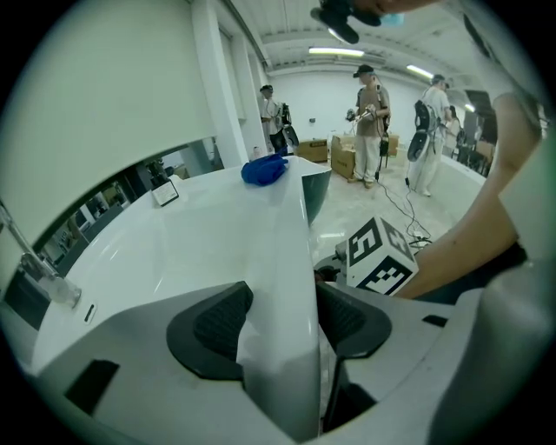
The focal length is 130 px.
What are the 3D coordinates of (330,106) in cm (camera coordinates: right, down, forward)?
(146.1, -334.9, 297.9)

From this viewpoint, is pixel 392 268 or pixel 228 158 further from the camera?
pixel 228 158

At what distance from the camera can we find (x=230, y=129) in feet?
3.196

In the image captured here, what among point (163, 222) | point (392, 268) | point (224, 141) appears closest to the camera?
point (392, 268)

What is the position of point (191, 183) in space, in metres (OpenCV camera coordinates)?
(-0.315, -0.130, 0.403)

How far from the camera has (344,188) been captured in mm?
1817

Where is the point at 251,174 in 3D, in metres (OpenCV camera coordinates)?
(-0.066, -0.106, 0.286)

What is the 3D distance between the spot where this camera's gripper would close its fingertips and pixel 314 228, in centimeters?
121.6

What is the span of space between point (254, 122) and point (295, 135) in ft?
2.837

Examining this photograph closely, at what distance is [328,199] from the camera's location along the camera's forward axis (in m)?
1.641

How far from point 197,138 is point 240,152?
16.90 inches

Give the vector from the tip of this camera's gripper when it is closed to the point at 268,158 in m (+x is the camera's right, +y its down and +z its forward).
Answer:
(-0.038, -0.203, 0.188)

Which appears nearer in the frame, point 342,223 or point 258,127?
point 342,223

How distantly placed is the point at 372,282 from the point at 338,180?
87.69 inches

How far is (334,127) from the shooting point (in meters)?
3.343

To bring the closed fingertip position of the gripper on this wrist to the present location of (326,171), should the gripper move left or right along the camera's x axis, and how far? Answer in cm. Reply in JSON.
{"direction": "right", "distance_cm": 22.0}

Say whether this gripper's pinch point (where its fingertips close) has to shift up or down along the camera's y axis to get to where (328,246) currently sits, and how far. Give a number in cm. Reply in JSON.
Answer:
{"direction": "down", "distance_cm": 16.9}

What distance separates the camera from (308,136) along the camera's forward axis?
356.8cm

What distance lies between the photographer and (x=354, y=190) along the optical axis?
5.681ft

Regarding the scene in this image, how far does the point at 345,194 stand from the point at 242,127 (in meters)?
1.819

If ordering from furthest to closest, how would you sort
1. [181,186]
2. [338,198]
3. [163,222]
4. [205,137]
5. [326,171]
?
1. [338,198]
2. [205,137]
3. [326,171]
4. [181,186]
5. [163,222]

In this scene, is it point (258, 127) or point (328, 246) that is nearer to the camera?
point (328, 246)

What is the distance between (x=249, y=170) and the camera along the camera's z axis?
0.976 ft

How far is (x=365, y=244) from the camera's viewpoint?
14.6 centimetres

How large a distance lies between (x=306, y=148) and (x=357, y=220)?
7.132 feet

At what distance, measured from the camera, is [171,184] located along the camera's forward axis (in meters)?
0.323

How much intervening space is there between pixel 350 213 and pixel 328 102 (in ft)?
12.261
